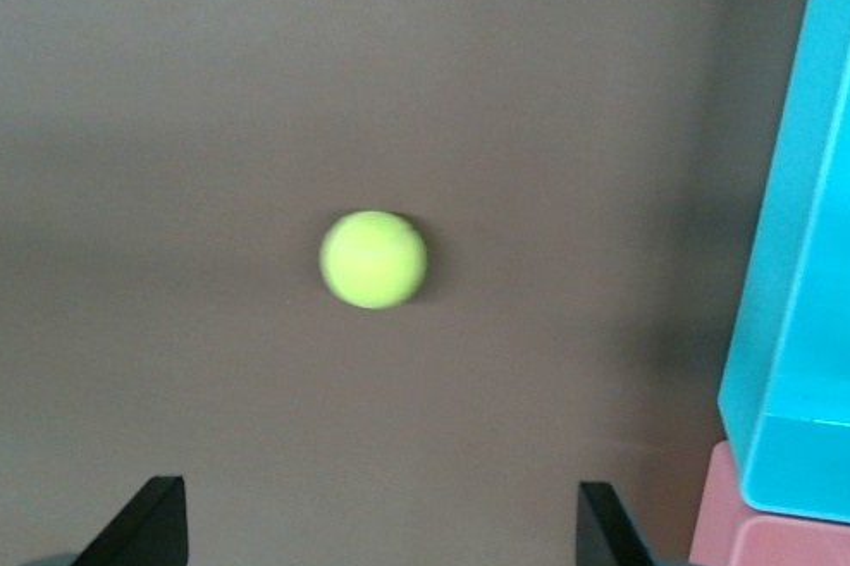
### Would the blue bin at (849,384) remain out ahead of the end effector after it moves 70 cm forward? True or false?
false

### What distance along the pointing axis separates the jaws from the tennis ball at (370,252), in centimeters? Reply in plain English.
Along the tool axis, the tennis ball at (370,252) sits beyond the tool tip by 28.3 cm.

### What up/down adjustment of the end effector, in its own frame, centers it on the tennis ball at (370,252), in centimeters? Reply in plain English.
The up/down move of the end effector in its own frame that lines it up with the tennis ball at (370,252) is 2.9 cm up.

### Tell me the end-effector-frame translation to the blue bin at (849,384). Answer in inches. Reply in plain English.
In the end effector's own frame, reaching the blue bin at (849,384) takes a move of 12.2 in to the right, 2.7 in down and 11.7 in forward.

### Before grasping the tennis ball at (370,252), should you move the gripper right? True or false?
false

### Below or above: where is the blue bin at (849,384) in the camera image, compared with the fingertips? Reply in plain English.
In the camera image, the blue bin at (849,384) is above the fingertips.

